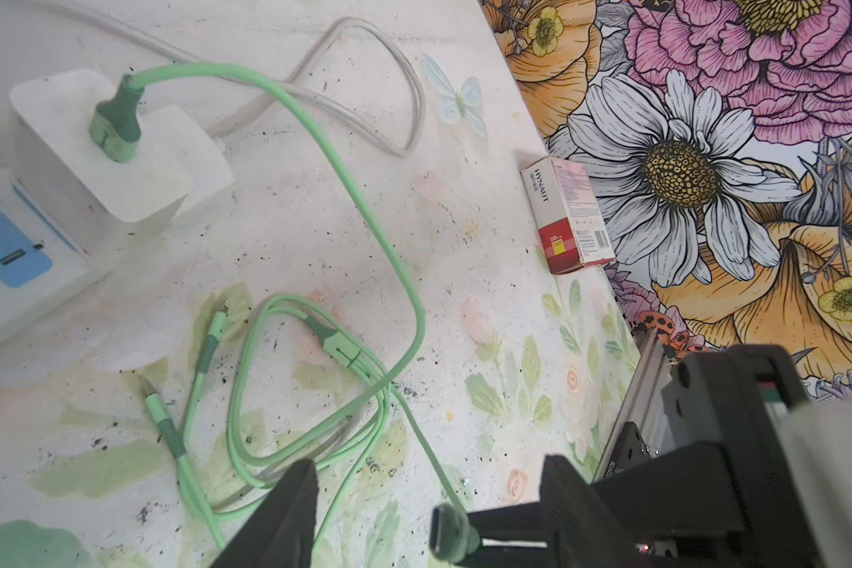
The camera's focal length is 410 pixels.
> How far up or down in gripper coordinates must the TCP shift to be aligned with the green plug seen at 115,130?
Up by 5.9 cm.
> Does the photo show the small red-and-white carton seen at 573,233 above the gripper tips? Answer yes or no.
Yes.
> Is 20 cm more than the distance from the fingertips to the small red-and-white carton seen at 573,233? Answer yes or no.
No.
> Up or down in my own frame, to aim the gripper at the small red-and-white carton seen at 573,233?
Down.
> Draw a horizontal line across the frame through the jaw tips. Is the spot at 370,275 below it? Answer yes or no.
No.
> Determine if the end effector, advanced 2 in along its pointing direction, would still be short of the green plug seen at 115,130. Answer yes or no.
Yes.
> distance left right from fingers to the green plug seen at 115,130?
Left by 11.4 cm.
